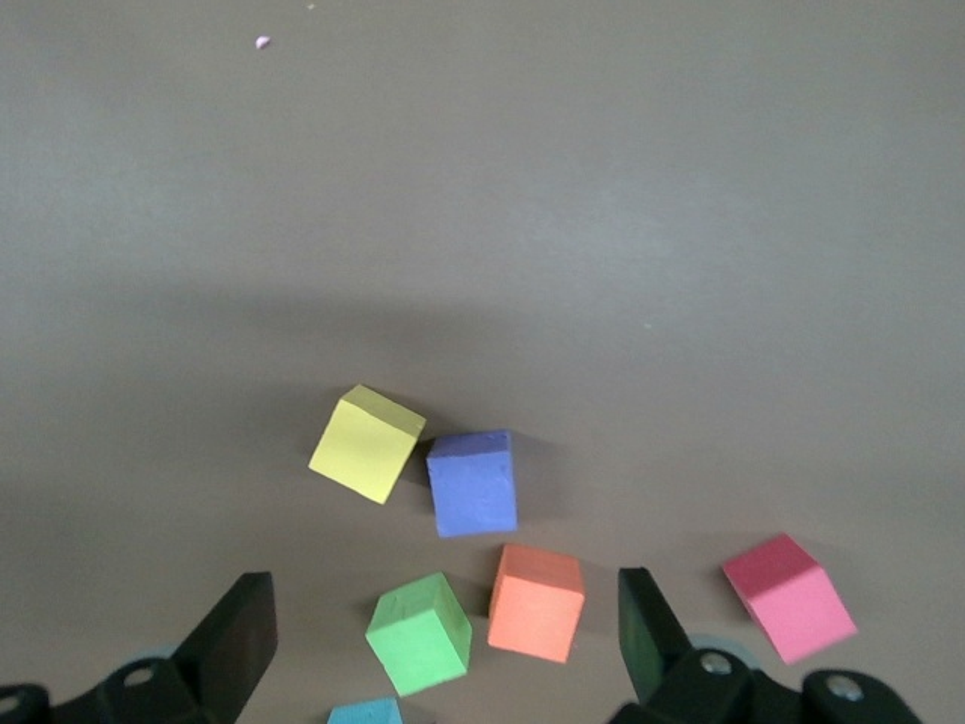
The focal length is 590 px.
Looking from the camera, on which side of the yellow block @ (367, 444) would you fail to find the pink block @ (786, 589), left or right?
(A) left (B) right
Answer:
(A) left
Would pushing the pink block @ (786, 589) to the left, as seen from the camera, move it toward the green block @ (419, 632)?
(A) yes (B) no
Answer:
(A) yes
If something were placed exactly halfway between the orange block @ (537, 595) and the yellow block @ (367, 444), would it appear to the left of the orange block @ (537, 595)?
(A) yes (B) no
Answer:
(A) yes
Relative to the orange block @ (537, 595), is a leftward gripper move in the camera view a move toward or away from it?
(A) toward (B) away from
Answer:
(B) away from
